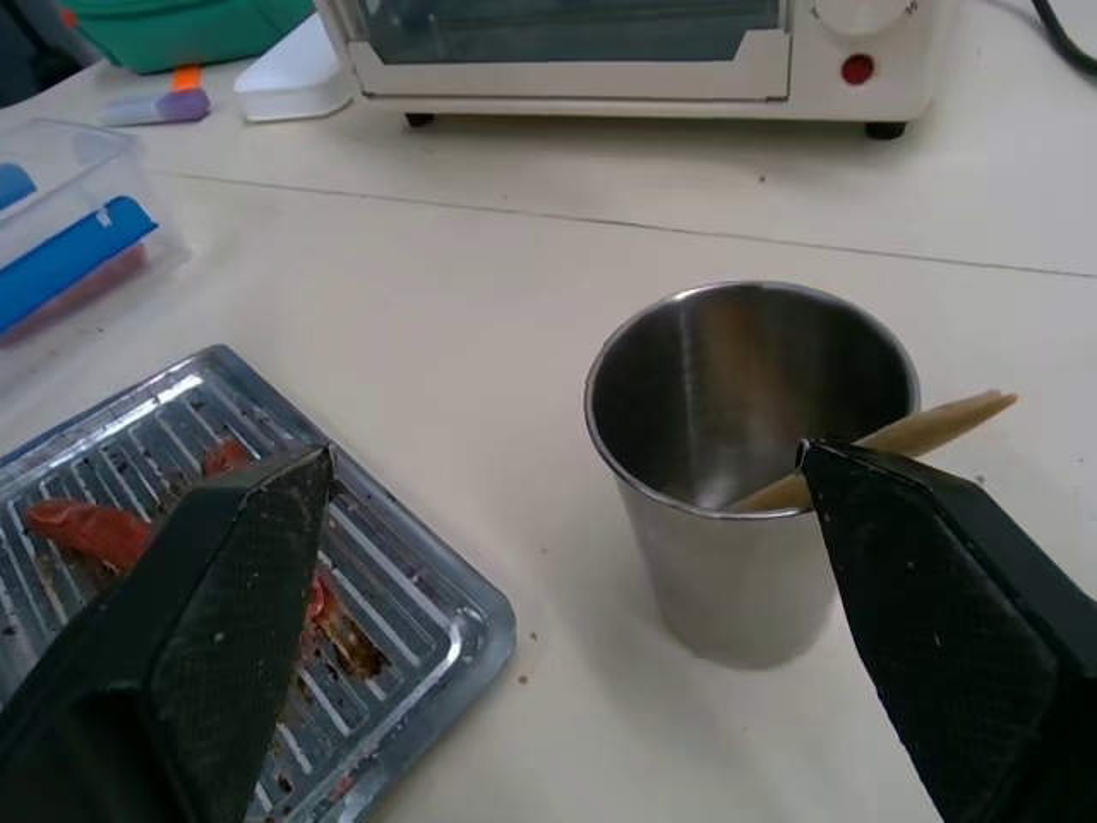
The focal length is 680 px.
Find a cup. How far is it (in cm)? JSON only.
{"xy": [707, 390], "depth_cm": 18.3}
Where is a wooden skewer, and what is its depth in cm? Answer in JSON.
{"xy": [919, 432], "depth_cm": 12.8}
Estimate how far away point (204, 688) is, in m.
0.06
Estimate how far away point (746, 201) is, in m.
0.33
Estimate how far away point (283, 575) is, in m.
0.08
